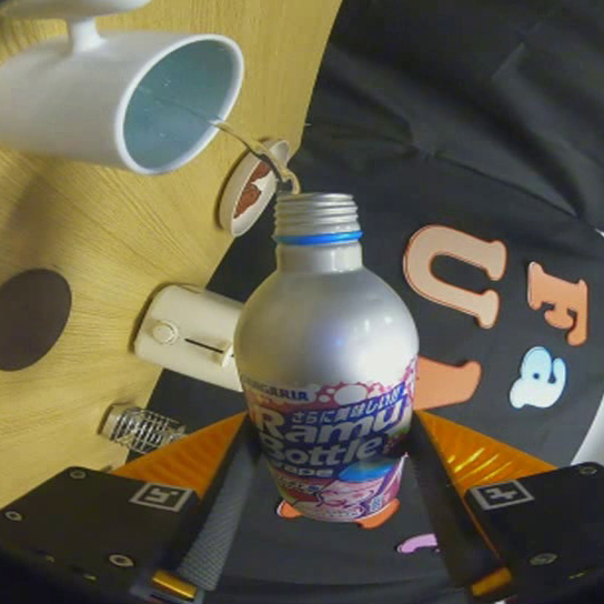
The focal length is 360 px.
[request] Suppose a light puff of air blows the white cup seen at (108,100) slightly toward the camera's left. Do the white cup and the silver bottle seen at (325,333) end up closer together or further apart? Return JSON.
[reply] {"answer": "further apart"}
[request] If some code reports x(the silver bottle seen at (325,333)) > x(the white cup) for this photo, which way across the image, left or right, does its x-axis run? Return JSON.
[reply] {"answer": "right"}
